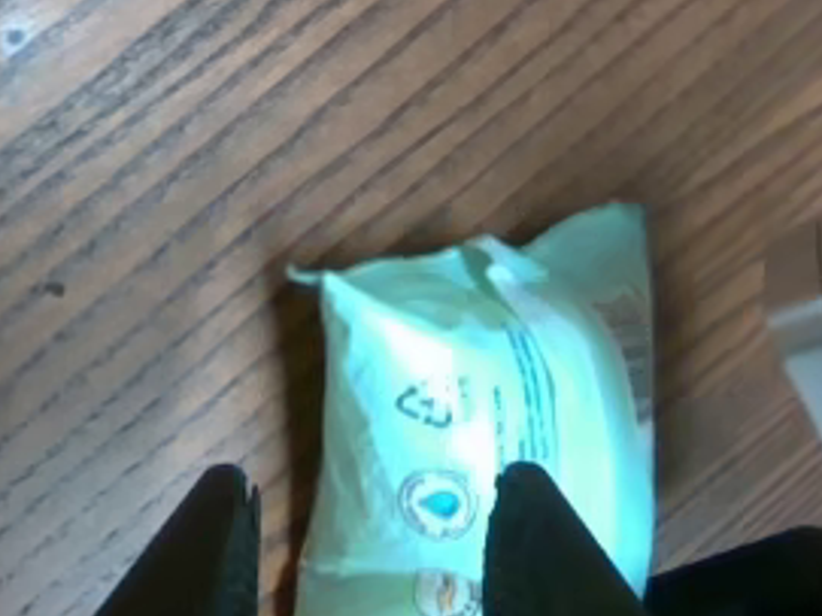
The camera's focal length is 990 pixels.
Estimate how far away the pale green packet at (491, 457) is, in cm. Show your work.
True size: about 6.1 cm
Endpoints: (326, 460), (650, 455)
Apparent size = sqrt((650 - 326)^2 + (460 - 455)^2) = 324 px
Distance = focal length * true size / apparent size = 990 * 6.1 / 324 = 18.6 cm
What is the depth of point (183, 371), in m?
0.18
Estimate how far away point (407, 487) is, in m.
0.17
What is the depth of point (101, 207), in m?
0.17
